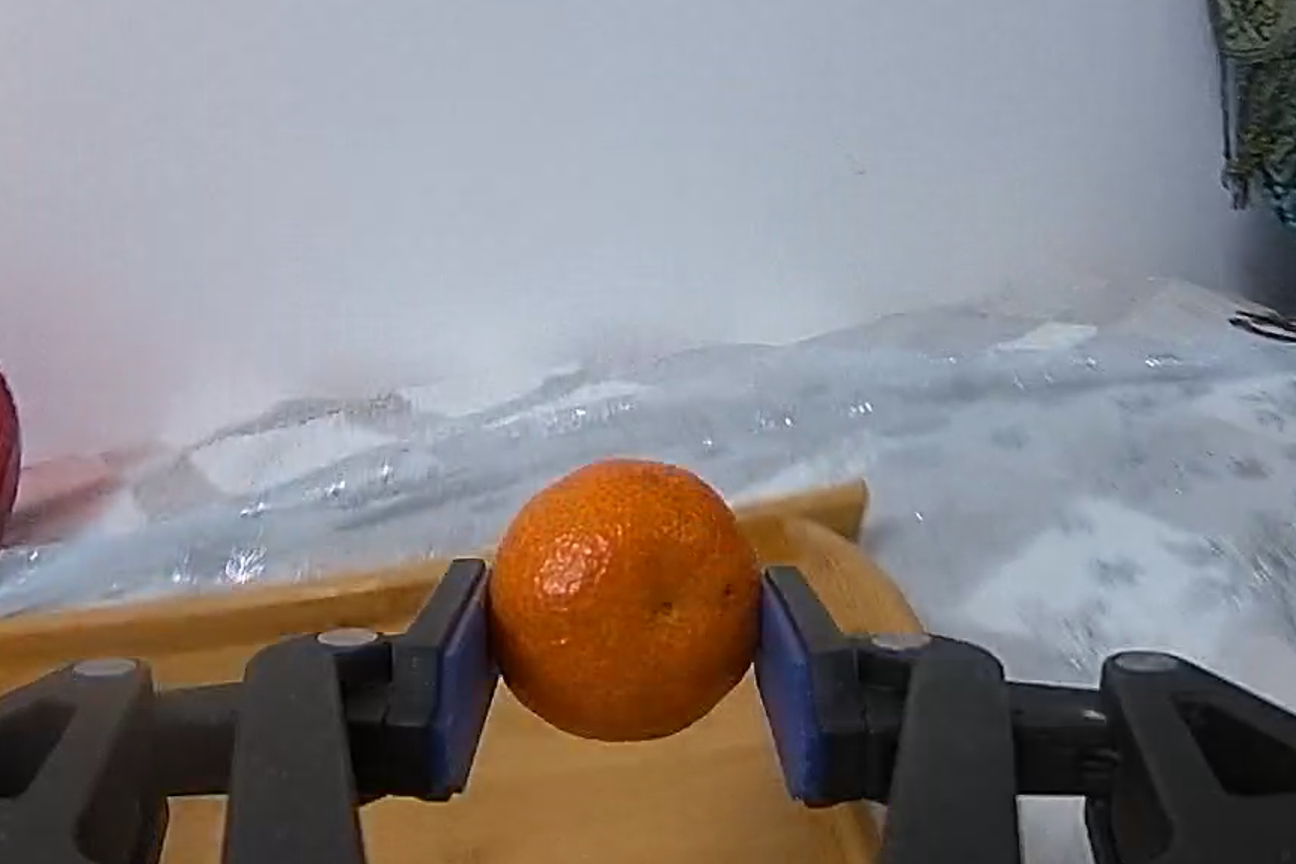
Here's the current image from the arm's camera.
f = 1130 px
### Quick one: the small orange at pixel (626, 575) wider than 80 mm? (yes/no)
no

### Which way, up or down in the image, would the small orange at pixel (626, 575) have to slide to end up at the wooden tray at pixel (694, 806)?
down

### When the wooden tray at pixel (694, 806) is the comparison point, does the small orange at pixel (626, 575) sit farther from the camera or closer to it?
closer

